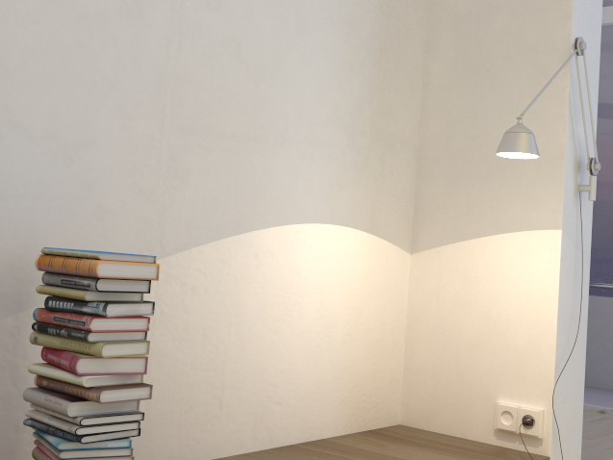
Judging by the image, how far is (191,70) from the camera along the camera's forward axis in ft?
9.33

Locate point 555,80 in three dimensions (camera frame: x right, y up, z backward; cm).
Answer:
(106, 64, -365)

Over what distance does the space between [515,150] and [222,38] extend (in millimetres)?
1100

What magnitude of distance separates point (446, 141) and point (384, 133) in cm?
33

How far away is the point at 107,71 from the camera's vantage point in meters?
2.56

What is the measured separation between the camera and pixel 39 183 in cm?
239

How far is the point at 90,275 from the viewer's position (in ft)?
6.64

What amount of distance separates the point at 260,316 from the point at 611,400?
4117 millimetres

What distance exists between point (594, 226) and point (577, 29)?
6.80 m

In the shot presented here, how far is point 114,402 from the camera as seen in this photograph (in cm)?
205

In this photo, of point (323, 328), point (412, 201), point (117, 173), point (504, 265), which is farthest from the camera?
point (412, 201)

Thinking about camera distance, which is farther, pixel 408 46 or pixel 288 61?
pixel 408 46

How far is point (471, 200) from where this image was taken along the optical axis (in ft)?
12.6

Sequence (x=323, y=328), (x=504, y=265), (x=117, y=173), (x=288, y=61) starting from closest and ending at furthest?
(x=117, y=173) < (x=288, y=61) < (x=323, y=328) < (x=504, y=265)

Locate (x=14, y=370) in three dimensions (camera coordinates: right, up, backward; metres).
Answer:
(-0.81, -0.39, -2.36)

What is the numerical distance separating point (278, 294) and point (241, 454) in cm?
59

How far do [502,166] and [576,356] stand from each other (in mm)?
880

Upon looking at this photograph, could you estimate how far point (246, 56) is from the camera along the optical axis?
3.06 metres

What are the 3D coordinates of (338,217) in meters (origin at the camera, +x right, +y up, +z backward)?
(0.13, 0.05, -3.54)

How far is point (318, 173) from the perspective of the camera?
11.2 ft

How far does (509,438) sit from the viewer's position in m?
3.66

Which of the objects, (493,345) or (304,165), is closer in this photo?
(304,165)

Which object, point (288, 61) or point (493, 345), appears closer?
point (288, 61)
